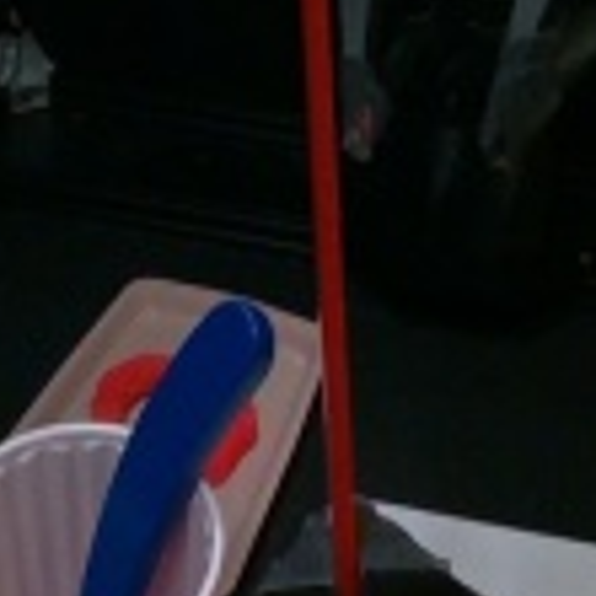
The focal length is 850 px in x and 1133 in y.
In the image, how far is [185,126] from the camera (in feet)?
2.860

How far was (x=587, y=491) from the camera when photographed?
0.499 metres

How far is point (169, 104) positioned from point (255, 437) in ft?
1.420

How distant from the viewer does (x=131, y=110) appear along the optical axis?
886 millimetres

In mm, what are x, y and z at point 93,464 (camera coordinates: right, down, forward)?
(-79, 49, 325)

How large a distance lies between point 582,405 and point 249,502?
24.3 cm

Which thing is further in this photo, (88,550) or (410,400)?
(410,400)

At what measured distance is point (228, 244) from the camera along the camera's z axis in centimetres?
70.8

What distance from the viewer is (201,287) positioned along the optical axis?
657 mm

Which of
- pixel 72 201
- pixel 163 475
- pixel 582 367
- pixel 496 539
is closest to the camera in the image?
pixel 163 475

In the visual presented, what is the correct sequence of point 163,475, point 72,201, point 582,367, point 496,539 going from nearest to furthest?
point 163,475 < point 496,539 < point 582,367 < point 72,201

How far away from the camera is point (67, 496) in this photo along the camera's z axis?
326 millimetres

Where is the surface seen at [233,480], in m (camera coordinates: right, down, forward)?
(-0.038, 0.080, 0.488)

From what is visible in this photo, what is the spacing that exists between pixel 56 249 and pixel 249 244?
155mm

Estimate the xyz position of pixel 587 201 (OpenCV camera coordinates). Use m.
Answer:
(0.270, -0.067, 0.788)

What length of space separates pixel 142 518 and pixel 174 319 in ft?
1.109

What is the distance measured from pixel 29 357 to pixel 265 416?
16.7 cm

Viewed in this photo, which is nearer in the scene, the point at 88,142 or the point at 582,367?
the point at 582,367

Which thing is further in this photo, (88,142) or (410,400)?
(88,142)

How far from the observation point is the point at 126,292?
0.629 metres

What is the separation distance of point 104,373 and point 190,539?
28.1cm

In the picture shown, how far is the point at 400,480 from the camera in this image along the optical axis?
49.6 cm

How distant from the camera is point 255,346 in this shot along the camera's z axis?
276 millimetres
